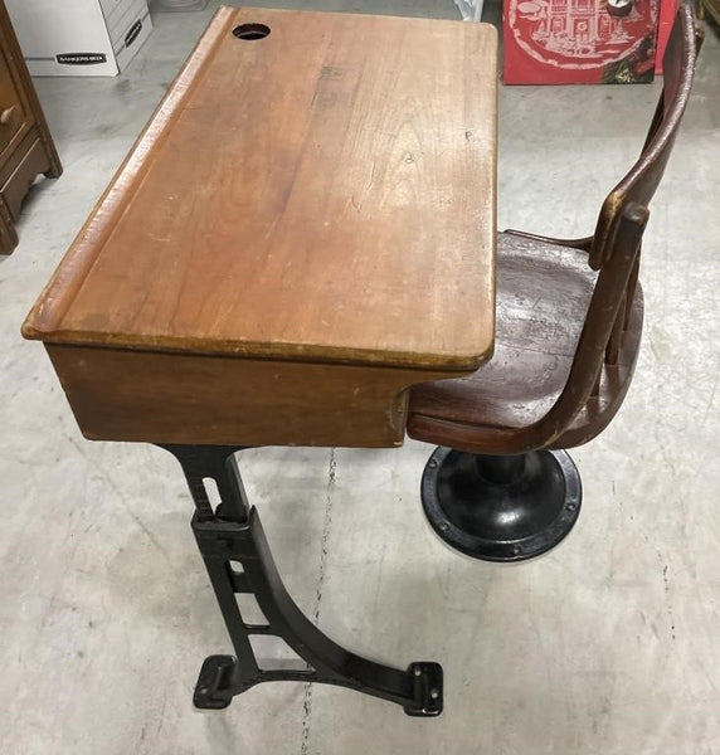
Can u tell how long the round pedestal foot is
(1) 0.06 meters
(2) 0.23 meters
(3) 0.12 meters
(2) 0.23 meters
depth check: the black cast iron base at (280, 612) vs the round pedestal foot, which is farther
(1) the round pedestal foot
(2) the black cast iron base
(1) the round pedestal foot
